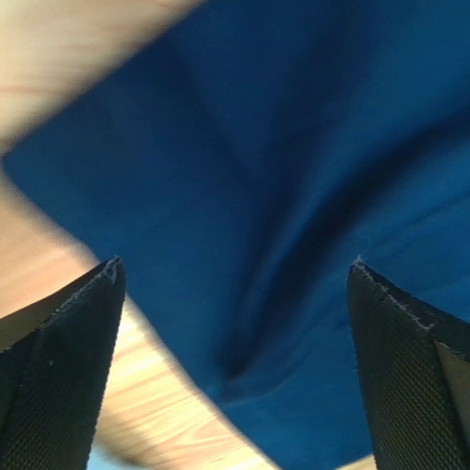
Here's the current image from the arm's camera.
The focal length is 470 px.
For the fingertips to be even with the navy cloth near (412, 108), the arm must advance 7.7 centimetres.
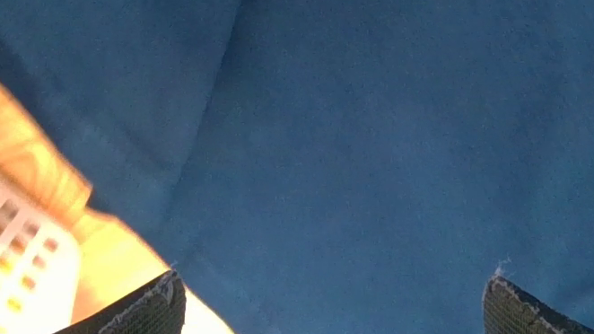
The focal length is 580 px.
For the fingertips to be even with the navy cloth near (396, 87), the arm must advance 8.5 centimetres.
